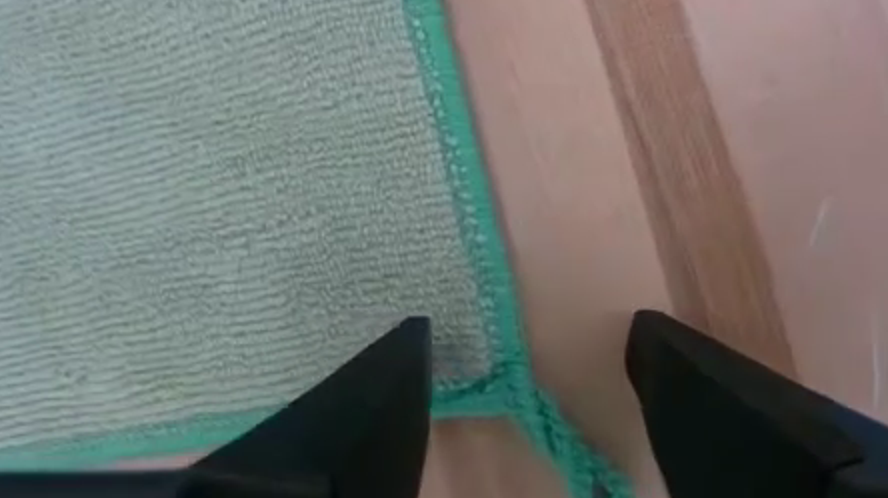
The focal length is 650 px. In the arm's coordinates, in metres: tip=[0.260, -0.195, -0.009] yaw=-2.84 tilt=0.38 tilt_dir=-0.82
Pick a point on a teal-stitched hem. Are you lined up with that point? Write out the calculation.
Teal-stitched hem: at (501, 395)
Where the gripper would land: (529, 343)
Gap right in the picture ≈ -0.005 m
Gap up in the picture ≈ -0.008 m
Picture right, in the arm's axes = (cos(yaw), sin(yaw)) = (cos(-2.84), sin(-2.84)) = (-0.955, -0.297)
Picture up, in the arm's axes = (-sin(yaw), cos(yaw)) = (0.297, -0.955)
Move = gap right × picture right + gap up × picture up = -0.005 × (-0.955, -0.297) + (-0.008) × (0.297, -0.955) = (0.002, 0.009) m
New position = tip + move = (0.260, -0.195) + (0.002, 0.009) = (0.262, -0.186) m
Length of the move = √(0.002² + 0.009²) = 0.009 m
Lined up (within 0.02 m)? 0.009 < 0.02, so yes
